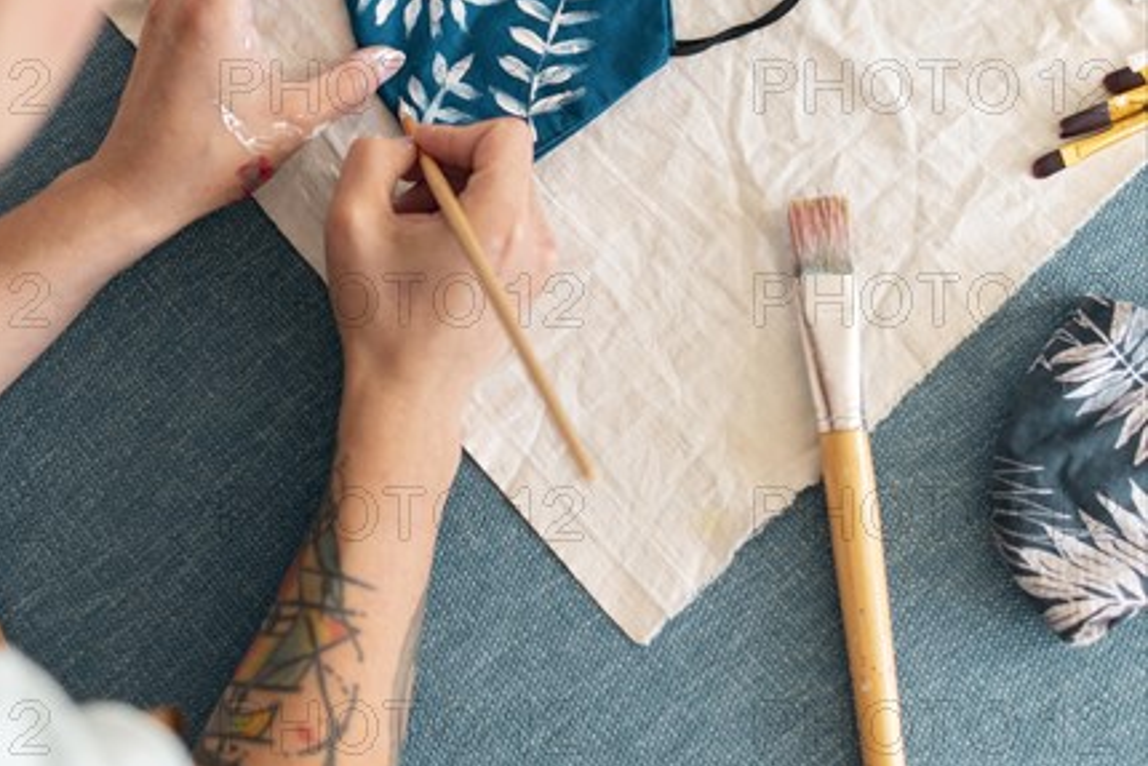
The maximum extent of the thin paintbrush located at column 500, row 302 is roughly 16.3 cm.
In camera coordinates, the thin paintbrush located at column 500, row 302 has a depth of 86.4 cm.
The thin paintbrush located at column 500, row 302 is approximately 0.7 cm in width.
